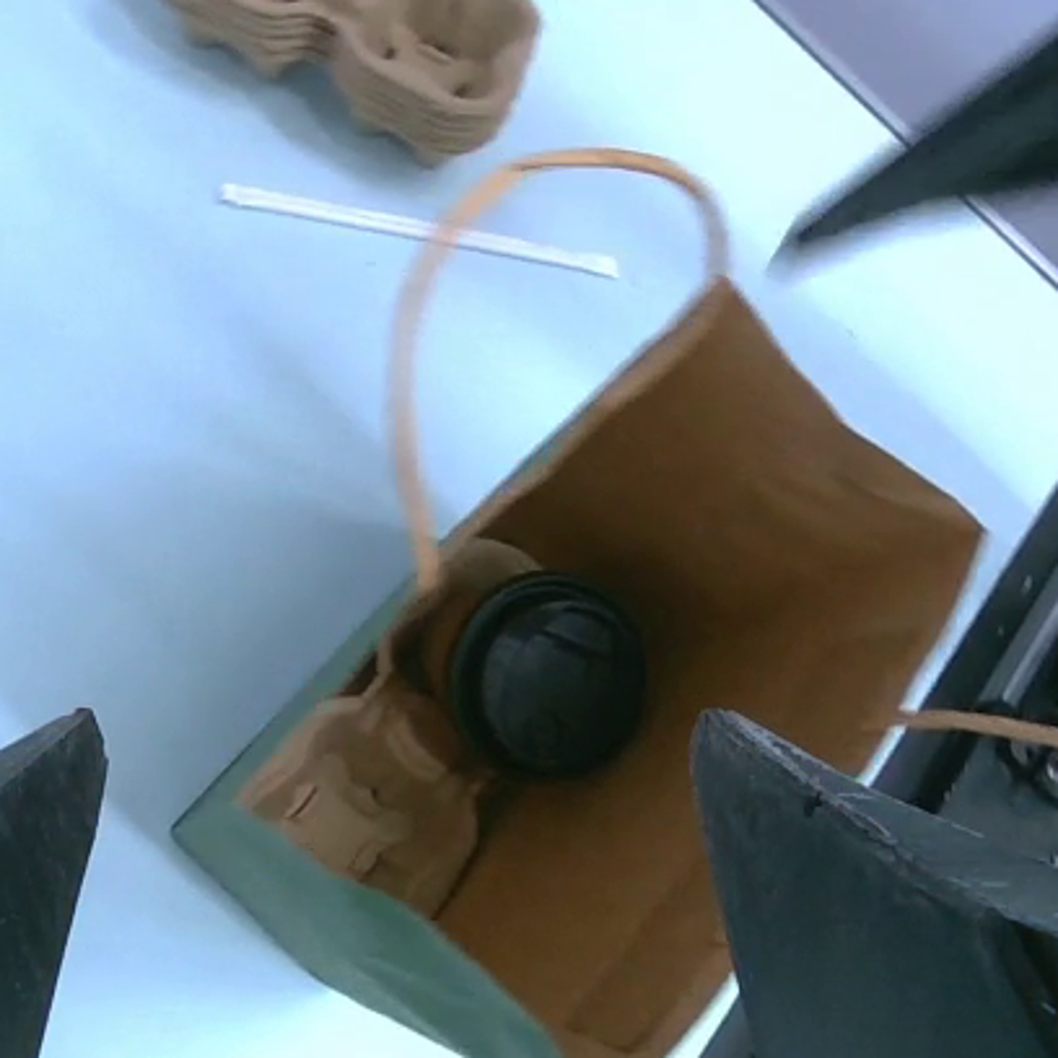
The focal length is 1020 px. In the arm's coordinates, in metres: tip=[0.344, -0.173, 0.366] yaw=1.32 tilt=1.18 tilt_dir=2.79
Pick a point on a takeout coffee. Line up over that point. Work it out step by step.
Takeout coffee: pixel (551, 672)
Spot straight below the gripper: (229, 862)
Error right in the picture ≈ 0.121 m
Error up in the picture ≈ 0.071 m
Picture right, in the arm's axes = (cos(yaw), sin(yaw)) = (cos(1.32), sin(1.32)) = (0.248, 0.969)
Picture up, in the arm's axes = (-sin(yaw), cos(yaw)) = (-0.969, 0.248)
Move = error right × picture right + error up × picture up = 0.121 × (0.248, 0.969) + 0.071 × (-0.969, 0.248) = (-0.039, 0.135) m
Goal = tip + move = (0.344, -0.173) + (-0.039, 0.135) = (0.305, -0.038) m
Distance to move = √((-0.039)² + 0.135²) = 0.141 m
Already lined up (within 0.02 m)? 0.141 ≥ 0.02, so no
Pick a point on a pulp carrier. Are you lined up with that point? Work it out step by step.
Pulp carrier: pixel (366, 799)
Spot straight below the gripper: (229, 862)
Error right in the picture ≈ 0.064 m
Error up in the picture ≈ 0.029 m
Picture right, in the arm's axes = (cos(yaw), sin(yaw)) = (cos(1.32), sin(1.32)) = (0.248, 0.969)
Picture up, in the arm's axes = (-sin(yaw), cos(yaw)) = (-0.969, 0.248)
Move = error right × picture right + error up × picture up = 0.064 × (0.248, 0.969) + 0.029 × (-0.969, 0.248) = (-0.012, 0.069) m
Goal = tip + move = (0.344, -0.173) + (-0.012, 0.069) = (0.332, -0.104) m
Distance to move = √((-0.012)² + 0.069²) = 0.070 m
Lined up (within 0.02 m)? 0.070 ≥ 0.02, so no
